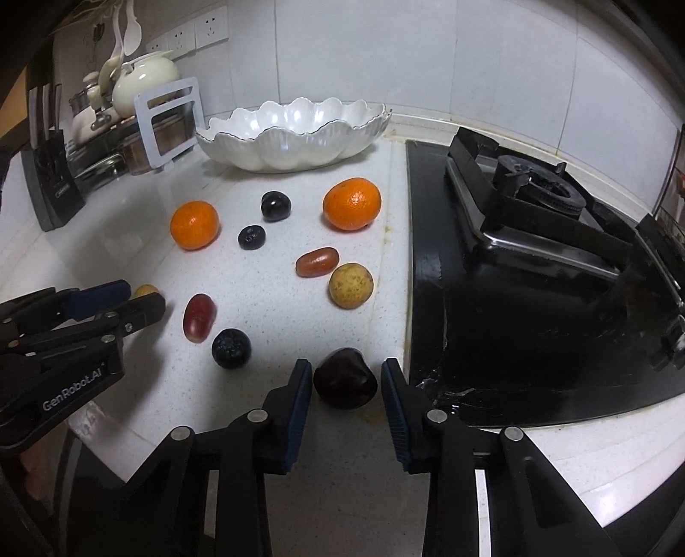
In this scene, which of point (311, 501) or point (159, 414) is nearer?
point (311, 501)

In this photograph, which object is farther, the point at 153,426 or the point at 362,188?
the point at 362,188

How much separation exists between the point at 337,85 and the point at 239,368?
0.51 m

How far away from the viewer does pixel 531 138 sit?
0.37 metres

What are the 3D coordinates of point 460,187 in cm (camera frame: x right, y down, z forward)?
(12.4, -11.6, 25.0)

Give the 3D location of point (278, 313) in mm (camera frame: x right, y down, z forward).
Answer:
(-41, 12, 158)

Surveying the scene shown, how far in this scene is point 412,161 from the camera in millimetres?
322

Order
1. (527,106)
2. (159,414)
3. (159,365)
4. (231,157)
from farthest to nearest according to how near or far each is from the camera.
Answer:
1. (527,106)
2. (231,157)
3. (159,365)
4. (159,414)

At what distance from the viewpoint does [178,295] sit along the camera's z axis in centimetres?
16.7

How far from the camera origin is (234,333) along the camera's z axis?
13.2cm

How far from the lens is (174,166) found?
0.37m

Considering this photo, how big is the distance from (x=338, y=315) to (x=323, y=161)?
206 mm

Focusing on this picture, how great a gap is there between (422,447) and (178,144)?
0.61 m

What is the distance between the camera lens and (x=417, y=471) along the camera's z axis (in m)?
0.06

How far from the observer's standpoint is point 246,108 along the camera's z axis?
436 millimetres

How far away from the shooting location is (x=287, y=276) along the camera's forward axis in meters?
0.18

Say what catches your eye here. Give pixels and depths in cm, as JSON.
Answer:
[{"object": "black gas hob", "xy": [535, 265], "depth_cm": 18.5}, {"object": "white scalloped bowl", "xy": [291, 150], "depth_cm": 24.4}, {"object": "dark red plum", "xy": [344, 379], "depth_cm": 10.6}]

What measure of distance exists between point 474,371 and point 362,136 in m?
0.27
